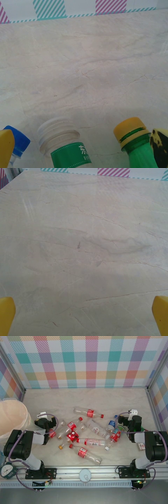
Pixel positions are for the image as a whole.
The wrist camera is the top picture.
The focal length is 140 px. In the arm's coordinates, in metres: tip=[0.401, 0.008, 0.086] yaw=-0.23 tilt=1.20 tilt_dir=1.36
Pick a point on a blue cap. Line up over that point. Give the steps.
Blue cap: pixel (18, 140)
Spot straight below the gripper: (84, 150)
Offset right in the picture ≈ -0.061 m
Offset up in the picture ≈ 0.011 m
Picture right, in the arm's axes = (cos(yaw), sin(yaw)) = (cos(-0.23), sin(-0.23)) = (0.974, -0.228)
Picture up, in the arm's axes = (-sin(yaw), cos(yaw)) = (0.228, 0.974)
Move = offset right × picture right + offset up × picture up = -0.061 × (0.974, -0.228) + 0.011 × (0.228, 0.974) = (-0.057, 0.025) m
Goal = tip + move = (0.401, 0.008) + (-0.057, 0.025) = (0.344, 0.033) m
Distance to move = √((-0.057)² + 0.025²) = 0.062 m
Lined up before moving (within 0.02 m)? 0.062 ≥ 0.02, so no
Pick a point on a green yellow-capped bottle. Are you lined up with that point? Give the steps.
Green yellow-capped bottle: pixel (133, 140)
Spot straight below the gripper: (84, 150)
Offset right in the picture ≈ 0.045 m
Offset up in the picture ≈ 0.010 m
Picture right, in the arm's axes = (cos(yaw), sin(yaw)) = (cos(-0.23), sin(-0.23)) = (0.974, -0.228)
Picture up, in the arm's axes = (-sin(yaw), cos(yaw)) = (0.228, 0.974)
Move = offset right × picture right + offset up × picture up = 0.045 × (0.974, -0.228) + 0.010 × (0.228, 0.974) = (0.046, -0.001) m
Goal = tip + move = (0.401, 0.008) + (0.046, -0.001) = (0.447, 0.007) m
Distance to move = √(0.046² + (-0.001)²) = 0.046 m
Lined up (within 0.02 m)? 0.046 ≥ 0.02, so no
